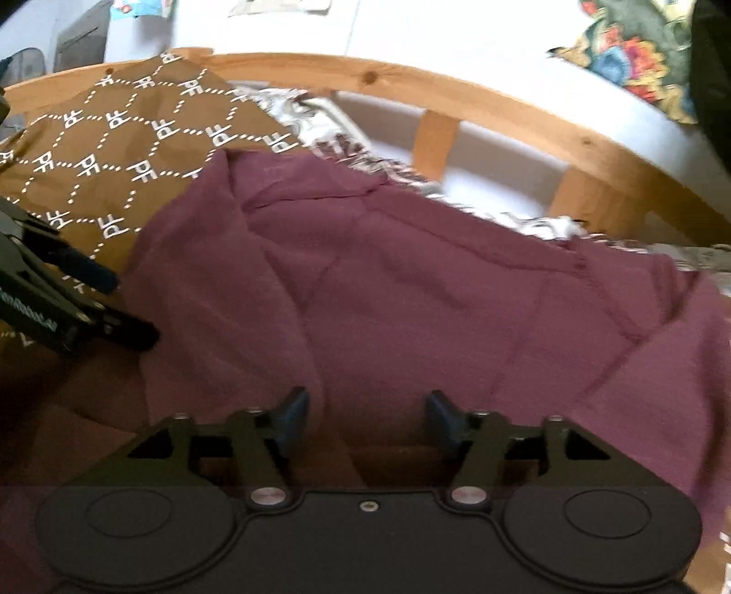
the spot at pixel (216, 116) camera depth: 0.334 meters
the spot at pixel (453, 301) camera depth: 0.196 meters
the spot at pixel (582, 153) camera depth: 0.304 meters
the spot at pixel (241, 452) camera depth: 0.072 meters
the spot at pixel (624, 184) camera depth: 0.294 meters
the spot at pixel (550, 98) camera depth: 0.335 meters
